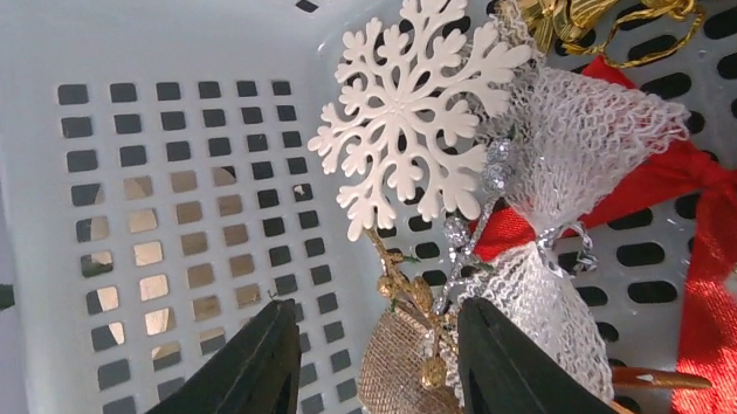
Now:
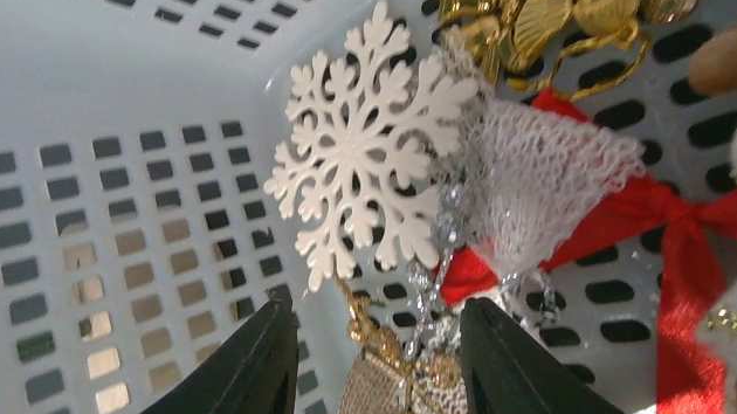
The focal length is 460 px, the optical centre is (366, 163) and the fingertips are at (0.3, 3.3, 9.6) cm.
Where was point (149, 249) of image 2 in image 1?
[199, 191]
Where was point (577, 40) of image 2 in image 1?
[632, 11]
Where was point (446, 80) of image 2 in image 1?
[499, 46]
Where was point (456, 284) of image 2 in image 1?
[491, 242]
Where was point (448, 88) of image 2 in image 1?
[501, 54]
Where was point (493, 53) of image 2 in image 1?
[547, 24]
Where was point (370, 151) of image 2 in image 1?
[419, 111]
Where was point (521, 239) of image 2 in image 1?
[561, 197]
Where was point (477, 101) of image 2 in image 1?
[528, 68]
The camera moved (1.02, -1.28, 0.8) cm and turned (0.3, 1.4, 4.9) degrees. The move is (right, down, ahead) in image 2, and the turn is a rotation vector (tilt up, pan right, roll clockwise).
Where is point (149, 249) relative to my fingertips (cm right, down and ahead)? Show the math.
In image 1: (199, 191)
Lens distortion: small
Corrected for the turn = (199, 191) rotated by (-0.3, -1.4, -4.9) degrees = (189, 208)
Shift in y = 208 − 249 = -41 px
Pixels from centre = 208 − 163 = 45 px
Depth = (focal length × move down − pixels from centre × move ahead) ÷ shift = (460 × (-1.28) − 45 × 0.8) ÷ (-41) = (-588.8 − 36) ÷ (-41) = -624.8 ÷ (-41) = 15.2 cm
Right of the camera = (x − centre x) × depth ÷ focal length = (149 − 366) × 15.2 ÷ 460 = -7.2 cm
Down from the camera = (y − centre y) × depth ÷ focal length = (249 − 163) × 15.2 ÷ 460 = 2.8 cm
Offset = (right, down, depth) − fingertips = (-7.2, 2.8, 15.2) − (0.3, 3.3, 9.6) = (-7.5, -0.5, 5.6) cm
Between the fingers? no
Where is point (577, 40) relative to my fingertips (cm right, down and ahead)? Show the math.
In image 1: (632, 11)
Lens distortion: small
Corrected for the turn = (632, 11) rotated by (-0.3, -1.4, -4.9) degrees = (603, -6)
Shift in y = -6 − 40 = -46 px
Pixels from centre = -6 − 163 = -169 px
Depth = (focal length × move down − pixels from centre × move ahead) ÷ shift = (460 × (-1.28) − (-169) × 0.8) ÷ (-46) = (-588.8 − (-135.2)) ÷ (-46) = -453.6 ÷ (-46) = 9.9 cm
Right of the camera = (x − centre x) × depth ÷ focal length = (577 − 366) × 9.9 ÷ 460 = 4.5 cm
Down from the camera = (y − centre y) × depth ÷ focal length = (40 − 163) × 9.9 ÷ 460 = -2.6 cm
Offset = (right, down, depth) − fingertips = (4.5, -2.6, 9.9) − (0.3, 3.3, 9.6) = (4.2, -5.9, 0.3) cm
Between the fingers? no
